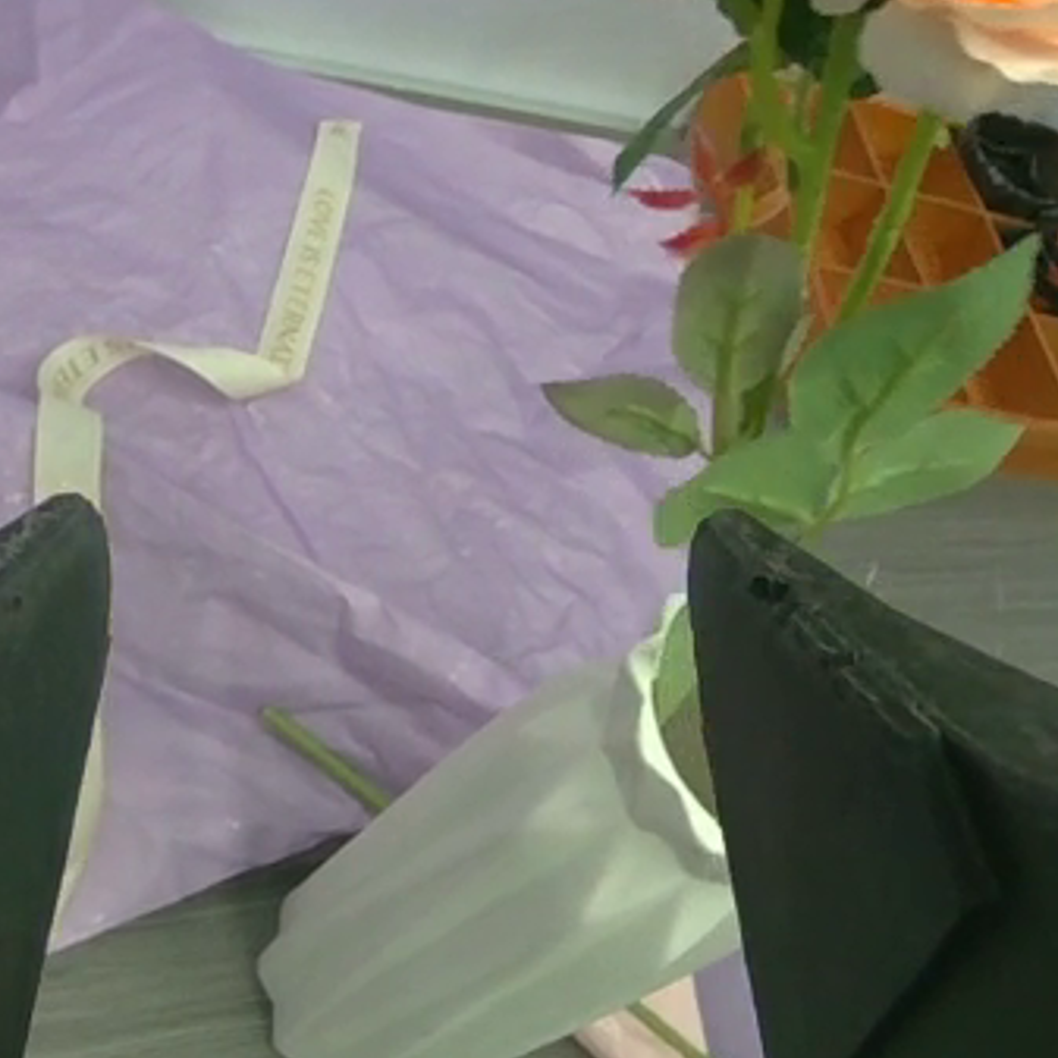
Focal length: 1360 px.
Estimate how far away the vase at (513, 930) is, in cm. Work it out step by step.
Real span ≈ 7.6 cm
Opposite edges: (435, 770), (565, 1036)
Span in pixels = √((565 − 435)² + (1036 − 770)²) = 296 px
Distance = focal length × real span ÷ span in pixels = 1360 × 7.6 ÷ 296 = 34.9 cm
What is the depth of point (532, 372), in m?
0.682
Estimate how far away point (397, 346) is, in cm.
65.1
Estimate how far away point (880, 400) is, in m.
0.229
